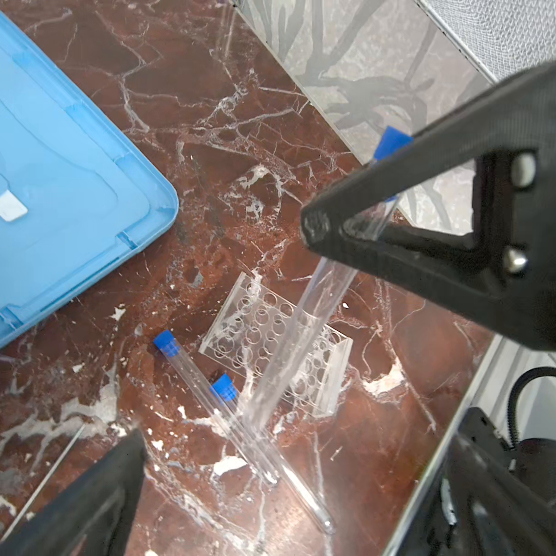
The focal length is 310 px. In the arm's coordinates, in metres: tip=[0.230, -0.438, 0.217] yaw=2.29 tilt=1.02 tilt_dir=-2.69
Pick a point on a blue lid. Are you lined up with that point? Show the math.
Blue lid: pixel (6, 195)
Spot straight below the gripper: (192, 459)
Offset right in the picture ≈ -0.188 m
Offset up in the picture ≈ 0.194 m
Picture right, in the arm's axes = (cos(yaw), sin(yaw)) = (cos(2.29), sin(2.29)) = (-0.659, 0.752)
Picture up, in the arm's axes = (-sin(yaw), cos(yaw)) = (-0.752, -0.659)
Move = offset right × picture right + offset up × picture up = -0.188 × (-0.659, 0.752) + 0.194 × (-0.752, -0.659) = (-0.022, -0.269) m
New position = tip + move = (0.230, -0.438) + (-0.022, -0.269) = (0.208, -0.707) m
Distance to move = √((-0.022)² + (-0.269)²) = 0.270 m
Lined up (within 0.02 m)? 0.270 ≥ 0.02, so no
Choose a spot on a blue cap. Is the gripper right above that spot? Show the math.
Blue cap: pixel (167, 344)
Spot straight below the gripper: (192, 459)
Offset right in the picture ≈ -0.035 m
Offset up in the picture ≈ 0.084 m
Picture right, in the arm's axes = (cos(yaw), sin(yaw)) = (cos(2.29), sin(2.29)) = (-0.659, 0.752)
Picture up, in the arm's axes = (-sin(yaw), cos(yaw)) = (-0.752, -0.659)
Move = offset right × picture right + offset up × picture up = -0.035 × (-0.659, 0.752) + 0.084 × (-0.752, -0.659) = (-0.040, -0.082) m
New position = tip + move = (0.230, -0.438) + (-0.040, -0.082) = (0.190, -0.520) m
Distance to move = √((-0.040)² + (-0.082)²) = 0.091 m
Lined up (within 0.02 m)? 0.091 ≥ 0.02, so no
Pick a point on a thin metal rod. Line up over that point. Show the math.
Thin metal rod: pixel (71, 443)
Spot straight below the gripper: (192, 459)
Offset right in the picture ≈ -0.089 m
Offset up in the picture ≈ 0.010 m
Picture right, in the arm's axes = (cos(yaw), sin(yaw)) = (cos(2.29), sin(2.29)) = (-0.659, 0.752)
Picture up, in the arm's axes = (-sin(yaw), cos(yaw)) = (-0.752, -0.659)
Move = offset right × picture right + offset up × picture up = -0.089 × (-0.659, 0.752) + 0.010 × (-0.752, -0.659) = (0.051, -0.074) m
New position = tip + move = (0.230, -0.438) + (0.051, -0.074) = (0.281, -0.512) m
Distance to move = √(0.051² + (-0.074)²) = 0.090 m
Lined up before moving (within 0.02 m)? 0.090 ≥ 0.02, so no
